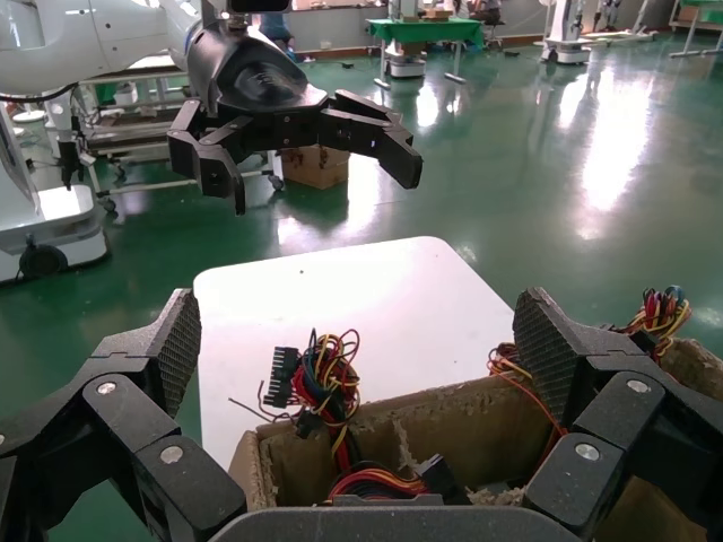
> Would you say the surface at 149,181 is behind the surface at 703,143, depth-wise, from the camera's view?
no
> Looking at this photo, what's the depth of the surface at 519,47?
around 675 cm
> Tell me if the surface at 503,78 is nearer to the camera than 290 cm.
no
> Which lies at the greater depth: the surface at 531,211 or the surface at 470,157?
the surface at 470,157
> Can you tell how far the surface at 364,173 is from the camera?
around 325 cm
> Checking: how far is the surface at 149,181 from the surface at 470,157?
around 217 cm
> If you stretched a string from the surface at 703,143 straight to the surface at 519,47, how long would it be?
around 357 cm
